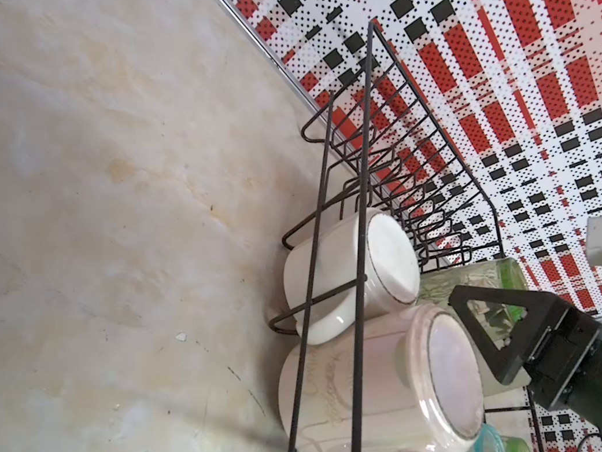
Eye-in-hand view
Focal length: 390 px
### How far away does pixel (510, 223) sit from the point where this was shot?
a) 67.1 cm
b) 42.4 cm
a

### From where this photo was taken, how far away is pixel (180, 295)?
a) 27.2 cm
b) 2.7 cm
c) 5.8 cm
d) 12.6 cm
a

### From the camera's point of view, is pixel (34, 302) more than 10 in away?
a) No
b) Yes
a

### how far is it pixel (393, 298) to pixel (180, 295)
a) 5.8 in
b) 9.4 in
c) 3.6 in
a

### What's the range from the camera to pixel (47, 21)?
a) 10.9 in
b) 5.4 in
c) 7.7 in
a

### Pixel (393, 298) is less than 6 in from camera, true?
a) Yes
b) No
b

